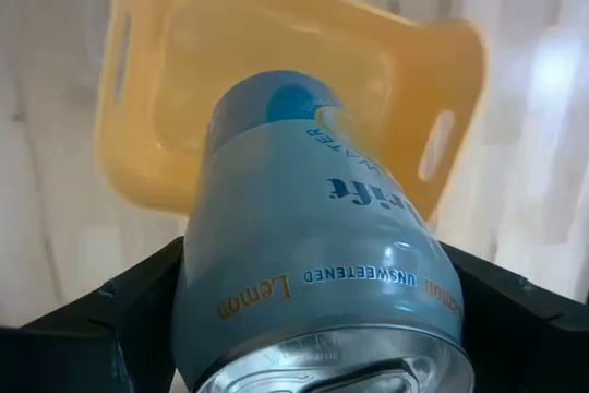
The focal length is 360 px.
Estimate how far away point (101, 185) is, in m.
0.248
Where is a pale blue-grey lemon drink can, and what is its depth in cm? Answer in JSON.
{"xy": [317, 307], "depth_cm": 6.2}
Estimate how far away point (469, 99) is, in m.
0.205
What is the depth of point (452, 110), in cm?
21.8
